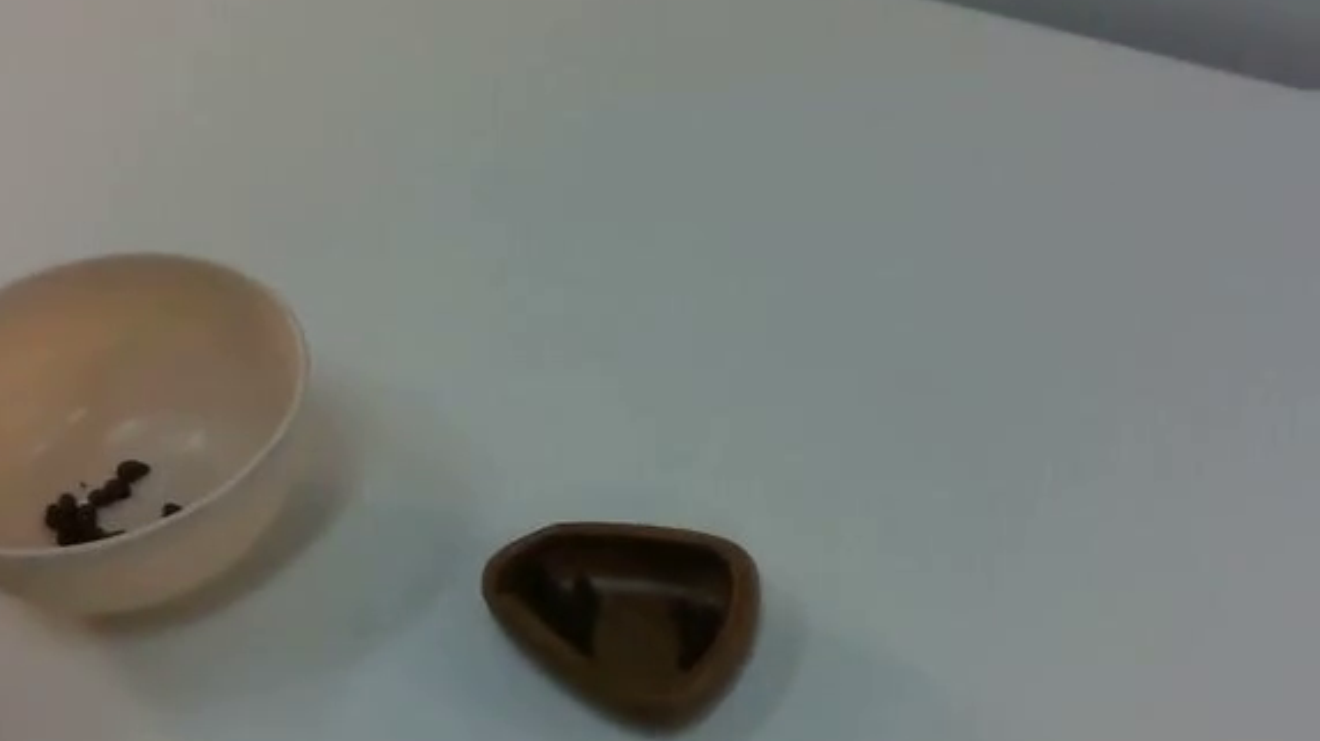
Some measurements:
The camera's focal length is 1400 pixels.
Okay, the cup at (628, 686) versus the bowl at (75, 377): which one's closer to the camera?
cup
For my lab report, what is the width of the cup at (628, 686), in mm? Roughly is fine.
89
